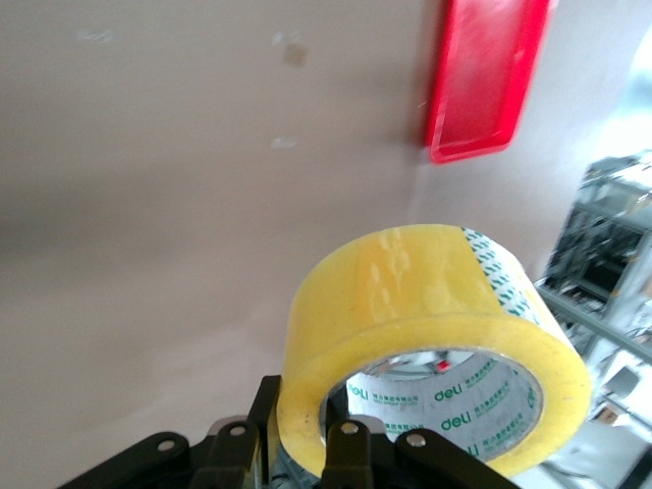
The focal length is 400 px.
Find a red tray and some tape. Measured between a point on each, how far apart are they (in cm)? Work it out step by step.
Red tray: pixel (492, 36), depth ≈ 69.6 cm
Tape: pixel (424, 320), depth ≈ 11.1 cm
Offset in the image plane ≈ 47.8 cm
Depth offset = 69.6 − 11.1 = 58.5 cm
Total distance = √(offset in the image plane² + depth offset²) = √(47.8² + 58.5²) = 75.5 cm
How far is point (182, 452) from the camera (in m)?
0.108
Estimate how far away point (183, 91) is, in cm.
45.1
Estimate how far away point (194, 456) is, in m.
0.113
